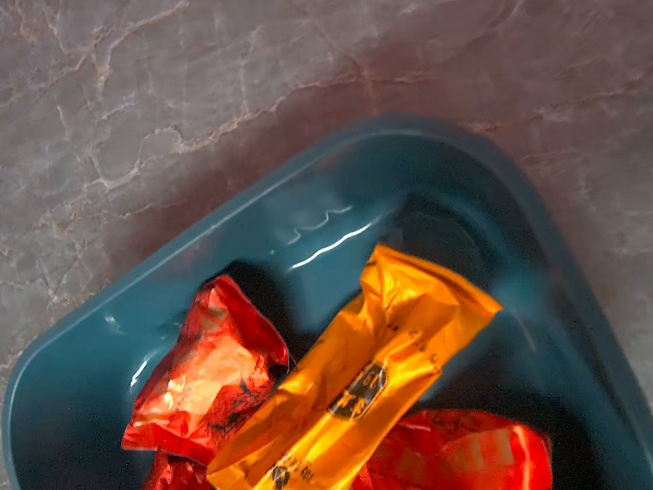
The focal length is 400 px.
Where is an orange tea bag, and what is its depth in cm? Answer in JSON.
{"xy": [288, 465], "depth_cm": 14.5}
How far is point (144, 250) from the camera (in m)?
0.238
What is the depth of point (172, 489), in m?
0.188
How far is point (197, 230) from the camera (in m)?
0.146
